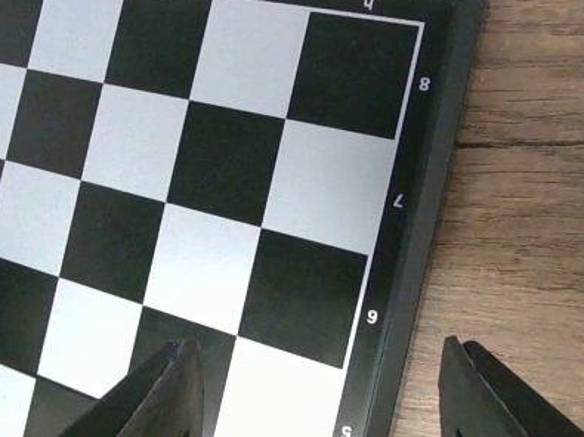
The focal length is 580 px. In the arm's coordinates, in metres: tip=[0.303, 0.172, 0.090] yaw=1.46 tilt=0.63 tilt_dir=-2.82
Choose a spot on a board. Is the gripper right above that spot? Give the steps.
Board: pixel (117, 146)
Spot straight below the gripper: (386, 325)
Offset right in the image ≈ -0.083 m
Offset up in the image ≈ 0.051 m
Image right, in the arm's axes = (cos(yaw), sin(yaw)) = (cos(1.46), sin(1.46)) = (0.111, 0.994)
Image up, in the arm's axes = (-sin(yaw), cos(yaw)) = (-0.994, 0.111)
Move = offset right * image right + offset up * image up = -0.083 * (0.111, 0.994) + 0.051 * (-0.994, 0.111) = (-0.060, -0.077) m
Target = tip + move = (0.303, 0.172) + (-0.060, -0.077) = (0.243, 0.095) m
Distance to move = sqrt((-0.060)^2 + (-0.077)^2) = 0.098 m
Lined up (within 0.02 m)? 0.098 >= 0.02, so no
